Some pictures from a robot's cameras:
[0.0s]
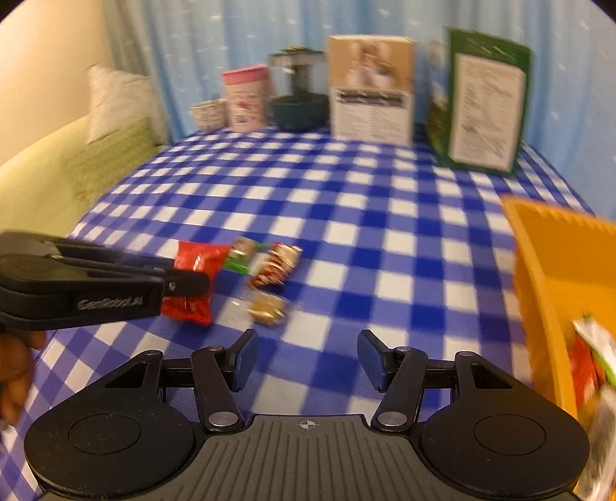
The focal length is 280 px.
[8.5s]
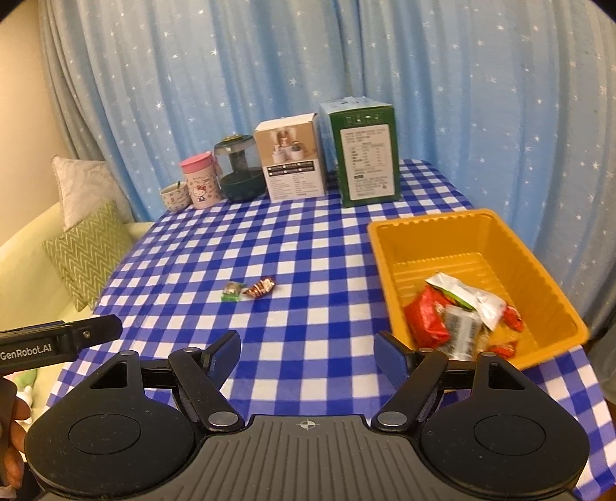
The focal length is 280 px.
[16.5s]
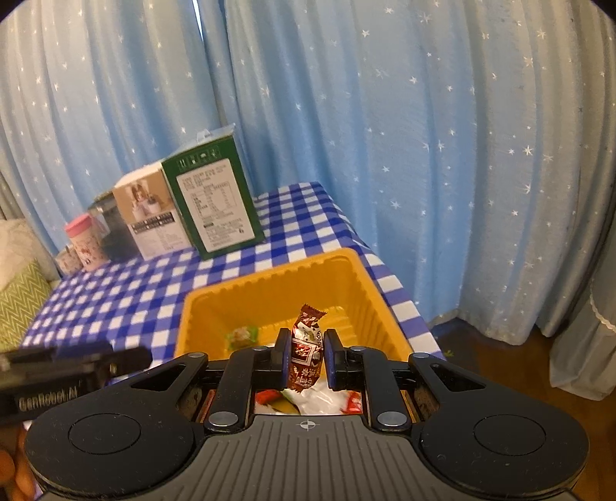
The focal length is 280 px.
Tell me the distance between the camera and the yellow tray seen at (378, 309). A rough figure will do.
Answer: About 26 centimetres
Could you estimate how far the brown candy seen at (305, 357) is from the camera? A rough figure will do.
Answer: About 12 centimetres
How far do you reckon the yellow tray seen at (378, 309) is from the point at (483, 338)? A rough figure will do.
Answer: About 109 centimetres
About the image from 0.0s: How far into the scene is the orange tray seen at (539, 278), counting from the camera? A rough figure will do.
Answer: About 13 centimetres
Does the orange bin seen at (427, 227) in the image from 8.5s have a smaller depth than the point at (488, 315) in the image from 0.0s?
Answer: No
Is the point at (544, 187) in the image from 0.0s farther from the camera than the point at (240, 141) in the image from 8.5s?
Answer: No
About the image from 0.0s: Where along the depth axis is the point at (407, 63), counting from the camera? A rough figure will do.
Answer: About 34 centimetres
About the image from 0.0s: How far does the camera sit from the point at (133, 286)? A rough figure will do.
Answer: About 11 centimetres
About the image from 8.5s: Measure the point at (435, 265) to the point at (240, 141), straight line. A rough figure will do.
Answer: About 54 centimetres
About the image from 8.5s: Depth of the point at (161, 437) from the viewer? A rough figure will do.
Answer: About 5 centimetres
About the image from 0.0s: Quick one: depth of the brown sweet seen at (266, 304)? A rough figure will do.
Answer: About 21 centimetres
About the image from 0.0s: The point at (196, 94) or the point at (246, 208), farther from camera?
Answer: The point at (196, 94)
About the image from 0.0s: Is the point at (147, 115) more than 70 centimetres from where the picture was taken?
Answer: Yes
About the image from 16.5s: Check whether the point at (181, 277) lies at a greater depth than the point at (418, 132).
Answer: No
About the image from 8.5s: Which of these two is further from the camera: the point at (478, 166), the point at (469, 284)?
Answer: The point at (478, 166)
